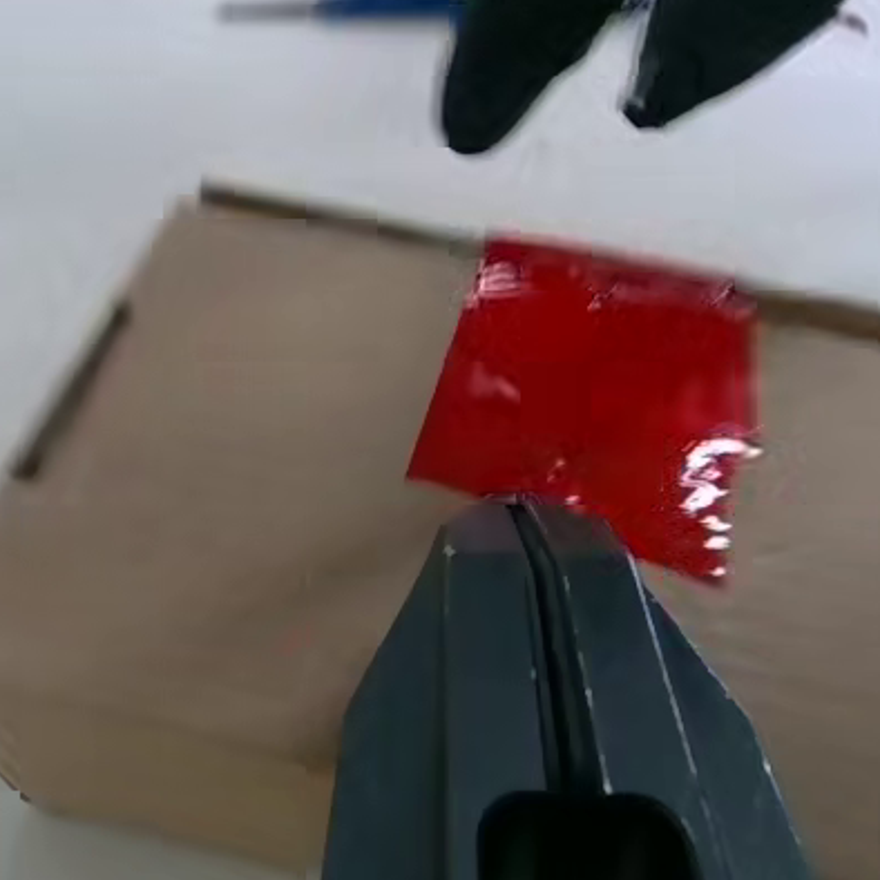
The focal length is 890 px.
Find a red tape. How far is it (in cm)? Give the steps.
Pixel: (595, 391)
Endpoints: (452, 340), (758, 446)
Apparent size = sqrt((758 - 452)^2 + (446 - 340)^2) = 324 px
Actual size ≈ 4.5 cm
Depth = focal length * actual size / apparent size = 890 * 4.5 / 324 = 12.4 cm
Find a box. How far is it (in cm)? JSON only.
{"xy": [251, 539], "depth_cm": 10.5}
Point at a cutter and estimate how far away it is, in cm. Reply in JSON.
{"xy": [342, 1], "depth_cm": 30.2}
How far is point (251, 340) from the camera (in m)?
0.131
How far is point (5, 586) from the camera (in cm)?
10.2
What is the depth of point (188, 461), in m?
0.114
